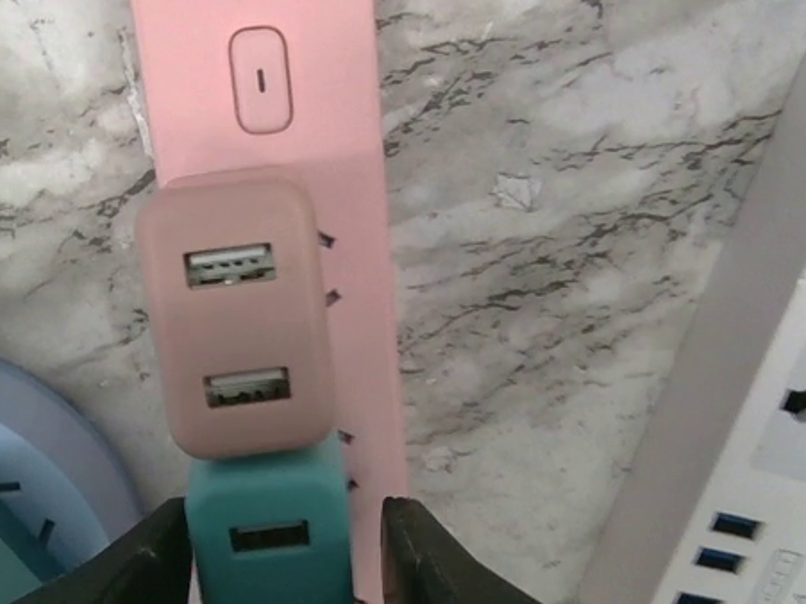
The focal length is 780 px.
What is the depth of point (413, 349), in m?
0.191
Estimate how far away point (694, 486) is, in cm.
18.0
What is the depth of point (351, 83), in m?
0.144
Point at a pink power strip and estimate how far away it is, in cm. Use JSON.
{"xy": [258, 45], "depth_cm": 14.1}
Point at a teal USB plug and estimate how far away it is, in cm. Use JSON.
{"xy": [268, 501], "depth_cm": 12.1}
